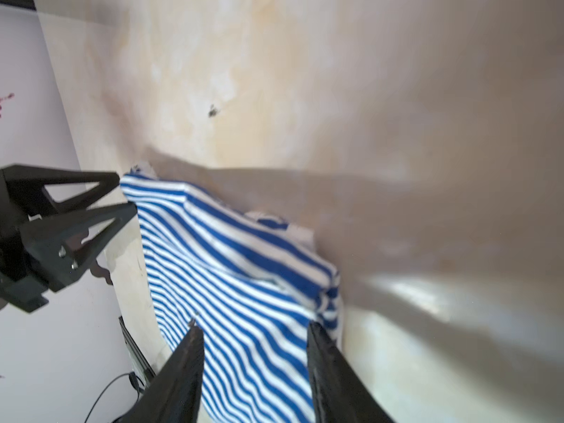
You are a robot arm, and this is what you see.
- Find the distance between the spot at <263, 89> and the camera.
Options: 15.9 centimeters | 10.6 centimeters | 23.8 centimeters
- 10.6 centimeters
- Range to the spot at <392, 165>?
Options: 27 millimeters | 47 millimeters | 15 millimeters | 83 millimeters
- 83 millimeters
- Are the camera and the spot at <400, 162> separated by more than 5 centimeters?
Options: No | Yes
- Yes
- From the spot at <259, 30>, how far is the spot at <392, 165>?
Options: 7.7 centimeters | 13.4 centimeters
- 7.7 centimeters
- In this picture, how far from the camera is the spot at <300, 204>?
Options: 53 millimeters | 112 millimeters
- 112 millimeters
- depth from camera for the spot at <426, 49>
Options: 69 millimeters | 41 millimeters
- 69 millimeters
